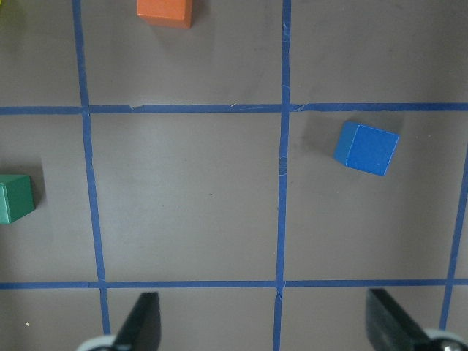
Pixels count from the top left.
The green block at <17, 202>: how far in front of the fingers, along the direction the hand points? -> around 9.8 in
Sideways distance, fingertips to the green block at <17, 202>? -> left: 10.9 in
